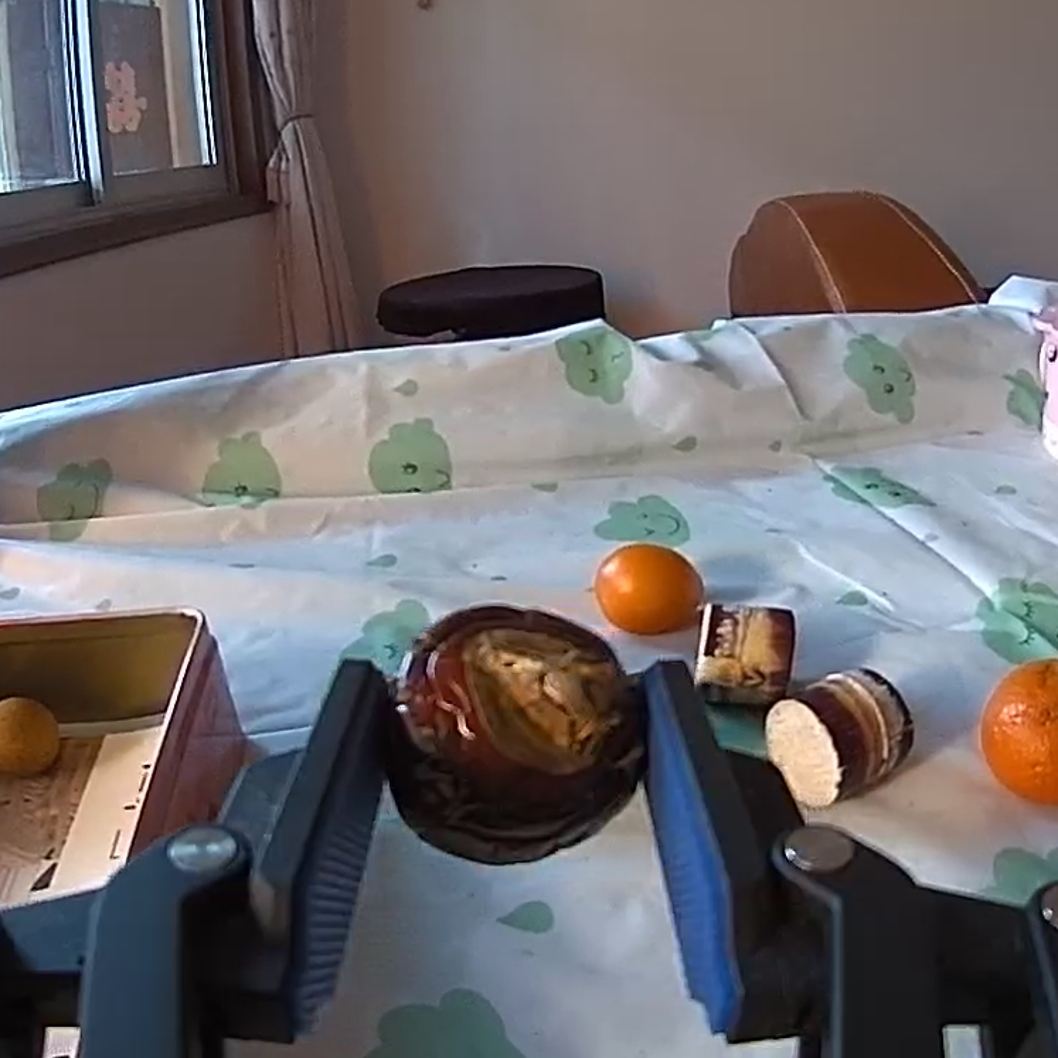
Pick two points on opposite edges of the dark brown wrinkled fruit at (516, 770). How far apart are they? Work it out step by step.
Real span ≈ 3.5 cm
Edge pixels: (516, 606), (516, 863)
Apparent span = 863 - 606 = 257 px
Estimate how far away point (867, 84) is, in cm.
222.1
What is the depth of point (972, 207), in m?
2.278
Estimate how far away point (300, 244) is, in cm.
232.8
